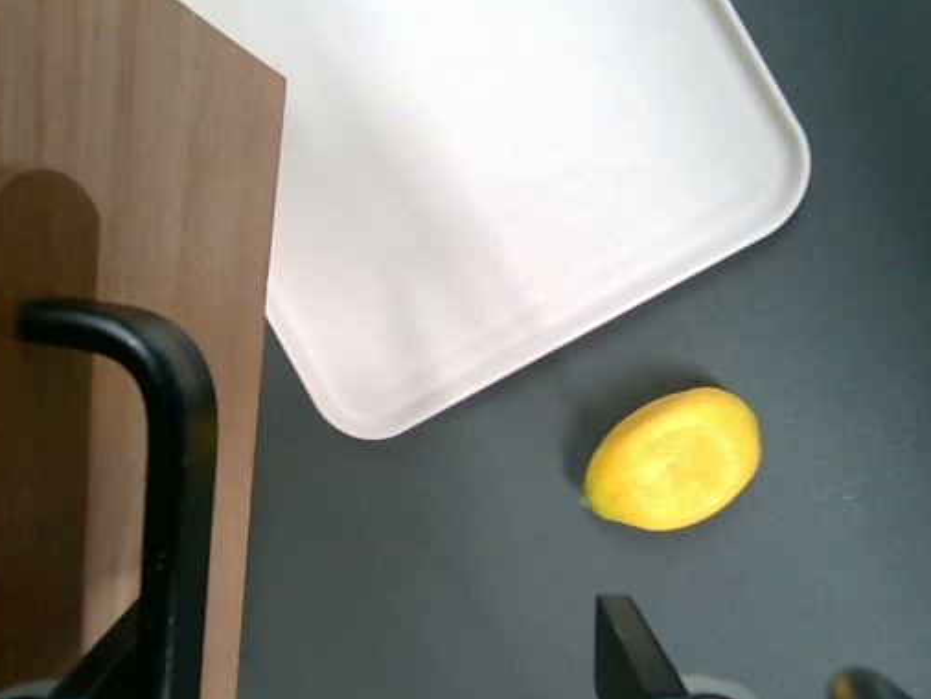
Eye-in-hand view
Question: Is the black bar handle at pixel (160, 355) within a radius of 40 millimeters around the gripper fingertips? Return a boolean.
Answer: false

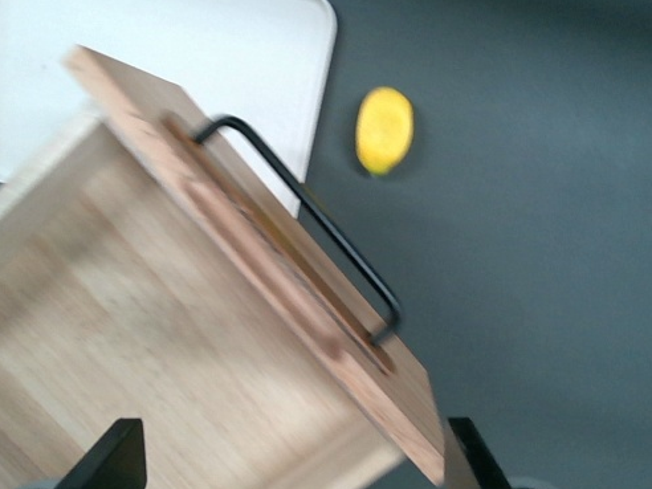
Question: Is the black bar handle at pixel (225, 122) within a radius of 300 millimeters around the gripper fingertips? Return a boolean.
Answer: true

